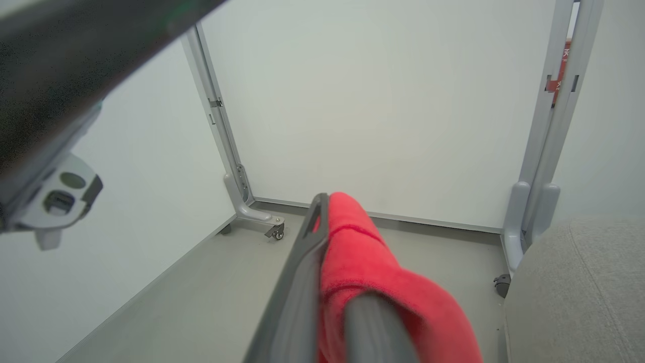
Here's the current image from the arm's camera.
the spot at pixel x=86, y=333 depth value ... 56.8 cm
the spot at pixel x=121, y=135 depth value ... 60.3 cm
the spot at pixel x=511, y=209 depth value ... 66.4 cm
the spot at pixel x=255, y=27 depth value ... 74.2 cm
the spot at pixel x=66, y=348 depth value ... 52.9 cm
